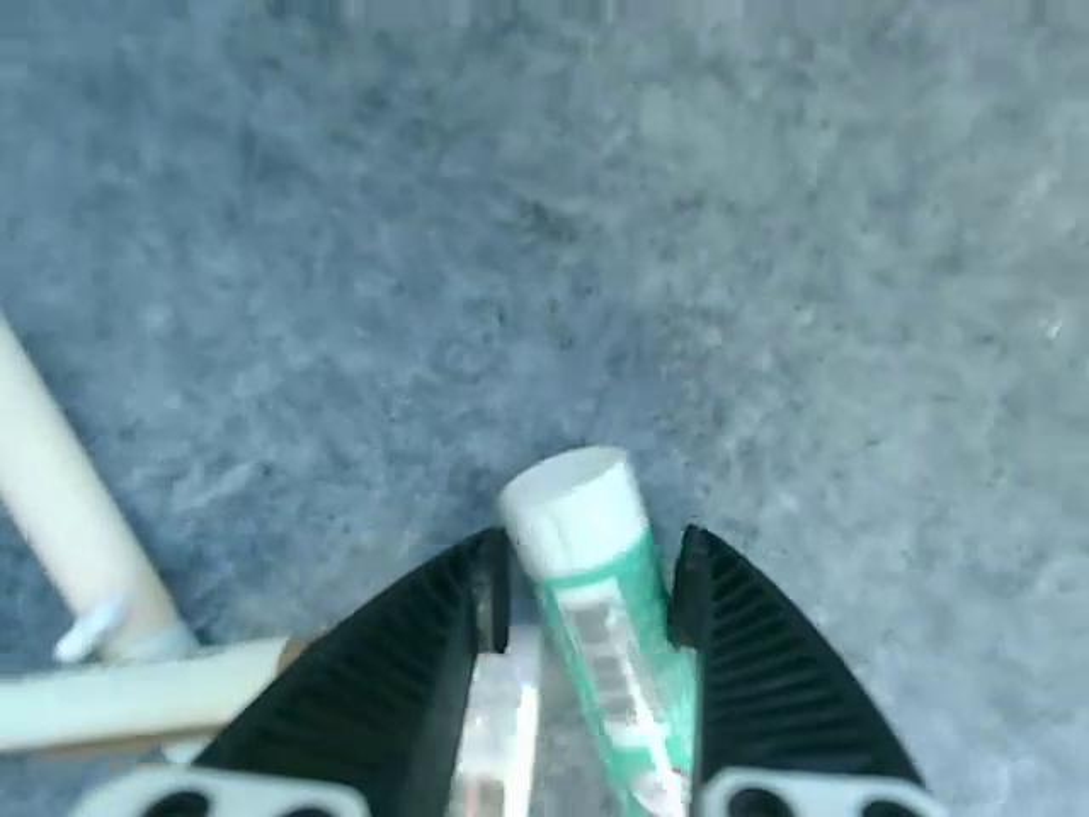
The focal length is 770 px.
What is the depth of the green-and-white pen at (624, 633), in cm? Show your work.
Real size ≈ 1.7 cm
Edges: (561, 656), (666, 619)
Size in the image = sqrt((666 - 561)^2 + (656 - 619)^2) = 111 px
Depth = focal length * real size / size in the image = 770 * 1.7 / 111 = 11.8 cm
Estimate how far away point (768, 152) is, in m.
0.117
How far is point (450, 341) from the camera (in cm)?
12.1
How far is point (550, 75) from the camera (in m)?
0.113
